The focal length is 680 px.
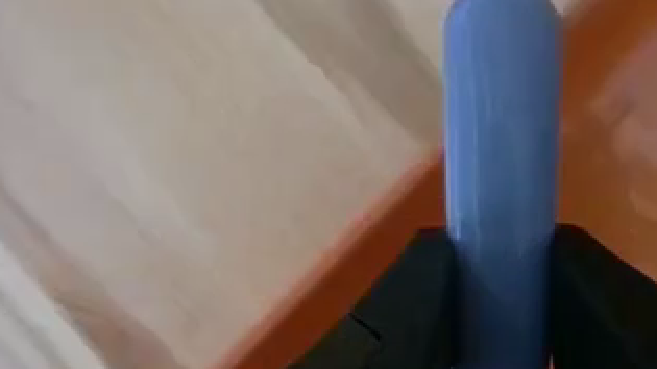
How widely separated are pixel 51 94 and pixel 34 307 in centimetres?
5.5

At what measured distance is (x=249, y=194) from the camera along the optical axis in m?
0.170

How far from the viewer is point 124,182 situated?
0.178 metres

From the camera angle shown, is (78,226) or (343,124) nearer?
(343,124)

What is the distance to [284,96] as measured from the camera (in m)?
0.165

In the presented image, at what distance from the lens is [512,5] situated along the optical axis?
3.52 inches

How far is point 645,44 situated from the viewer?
0.460 feet

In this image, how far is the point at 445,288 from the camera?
0.270 feet

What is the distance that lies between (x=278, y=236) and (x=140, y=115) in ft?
0.149

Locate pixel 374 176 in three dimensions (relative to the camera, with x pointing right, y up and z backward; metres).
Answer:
(0.011, 0.002, -0.161)

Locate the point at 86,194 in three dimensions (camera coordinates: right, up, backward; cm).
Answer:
(-5.9, -0.2, -18.2)

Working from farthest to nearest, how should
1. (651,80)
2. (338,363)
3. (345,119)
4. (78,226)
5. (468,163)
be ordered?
(78,226)
(345,119)
(651,80)
(468,163)
(338,363)

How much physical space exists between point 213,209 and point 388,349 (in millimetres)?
112

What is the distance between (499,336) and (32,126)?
138 mm

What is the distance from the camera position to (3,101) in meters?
0.185

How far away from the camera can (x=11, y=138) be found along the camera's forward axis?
0.185 metres

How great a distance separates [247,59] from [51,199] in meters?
0.063

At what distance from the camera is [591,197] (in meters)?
0.147

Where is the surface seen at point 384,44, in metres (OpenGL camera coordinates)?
(0.013, 0.033, -0.157)

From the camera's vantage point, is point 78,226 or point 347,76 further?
point 78,226

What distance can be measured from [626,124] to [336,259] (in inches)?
2.95

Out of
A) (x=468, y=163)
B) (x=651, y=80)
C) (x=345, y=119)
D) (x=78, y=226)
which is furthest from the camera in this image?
(x=78, y=226)
